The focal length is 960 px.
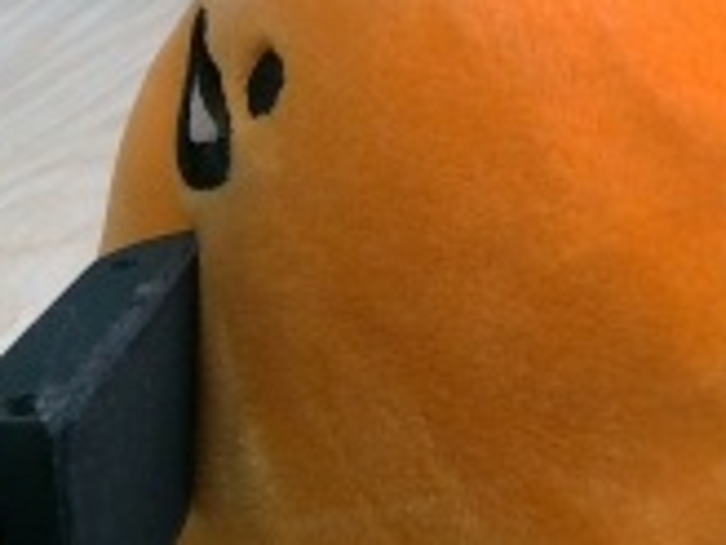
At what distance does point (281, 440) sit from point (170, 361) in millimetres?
11

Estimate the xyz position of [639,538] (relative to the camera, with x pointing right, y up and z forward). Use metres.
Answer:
(0.019, -0.018, 0.065)

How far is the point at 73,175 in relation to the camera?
9.11 inches

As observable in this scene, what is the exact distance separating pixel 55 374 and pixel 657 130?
1.74 inches

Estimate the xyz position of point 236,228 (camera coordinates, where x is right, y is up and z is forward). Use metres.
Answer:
(-0.010, 0.004, 0.080)

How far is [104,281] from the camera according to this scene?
0.08m

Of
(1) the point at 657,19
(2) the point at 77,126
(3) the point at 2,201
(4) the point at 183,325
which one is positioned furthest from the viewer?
(2) the point at 77,126

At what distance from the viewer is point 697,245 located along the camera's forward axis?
0.205ft

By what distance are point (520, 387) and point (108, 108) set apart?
0.677 feet

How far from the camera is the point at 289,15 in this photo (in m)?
0.07

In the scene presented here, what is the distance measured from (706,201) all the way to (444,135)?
0.060 feet

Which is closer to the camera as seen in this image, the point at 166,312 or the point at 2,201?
the point at 166,312

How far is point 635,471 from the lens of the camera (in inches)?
2.56

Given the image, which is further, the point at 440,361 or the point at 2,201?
the point at 2,201

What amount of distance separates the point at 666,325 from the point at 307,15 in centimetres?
3.6

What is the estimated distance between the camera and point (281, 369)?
0.08 meters

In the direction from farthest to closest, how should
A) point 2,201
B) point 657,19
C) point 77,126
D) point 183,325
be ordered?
point 77,126
point 2,201
point 183,325
point 657,19

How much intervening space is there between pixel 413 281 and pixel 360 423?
12 mm

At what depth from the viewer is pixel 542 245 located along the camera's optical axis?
0.212 feet

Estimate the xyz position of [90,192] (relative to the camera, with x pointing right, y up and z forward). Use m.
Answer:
(-0.062, 0.019, 0.228)

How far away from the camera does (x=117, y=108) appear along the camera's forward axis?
252 millimetres

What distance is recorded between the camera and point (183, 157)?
0.286ft

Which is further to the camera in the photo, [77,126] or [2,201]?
[77,126]
